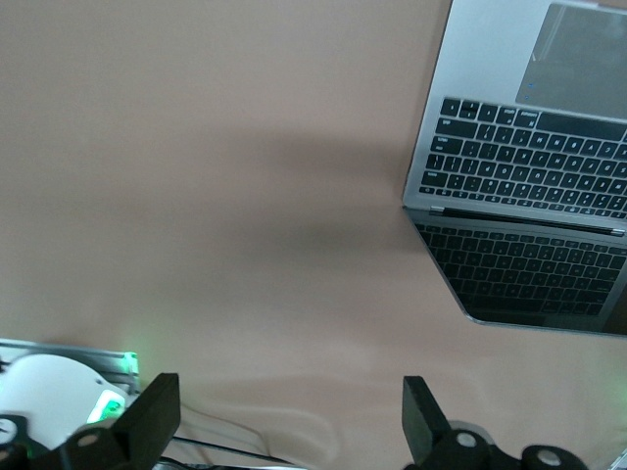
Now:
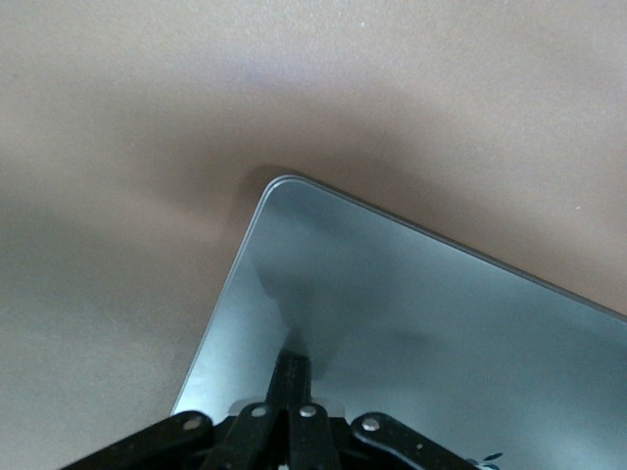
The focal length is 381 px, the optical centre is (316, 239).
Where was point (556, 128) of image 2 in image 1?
out of view
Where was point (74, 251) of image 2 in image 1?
[379, 36]
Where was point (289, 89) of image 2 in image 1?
out of view
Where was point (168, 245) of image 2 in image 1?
[417, 21]
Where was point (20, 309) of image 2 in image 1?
[355, 76]
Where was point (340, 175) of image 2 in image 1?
out of view
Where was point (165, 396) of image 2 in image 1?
[415, 115]
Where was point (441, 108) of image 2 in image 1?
out of view
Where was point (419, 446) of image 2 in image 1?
on the gripper
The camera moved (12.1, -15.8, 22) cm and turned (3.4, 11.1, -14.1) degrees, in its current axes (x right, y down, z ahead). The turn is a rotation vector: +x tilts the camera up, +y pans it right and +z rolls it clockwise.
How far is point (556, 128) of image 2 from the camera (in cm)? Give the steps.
In image 1: out of view, so can't triangulate
Estimated depth ≈ 13.3 cm
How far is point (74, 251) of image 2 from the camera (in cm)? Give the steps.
In image 1: (379, 36)
Lens distortion: small
With the camera's turn undone = (379, 36) rotated by (-3.4, -11.1, 14.1) degrees = (347, 80)
Parallax in x = 347 - 74 = 273 px
Pixels from centre = 347 - 316 = 31 px
Depth = (focal length · move right - pixels from centre · move ahead) / parallax = (381 · 12.1 - 31 · 22) / 273 = (4610.1 - 682) / 273 = 3928.1 / 273 = 14.4 cm
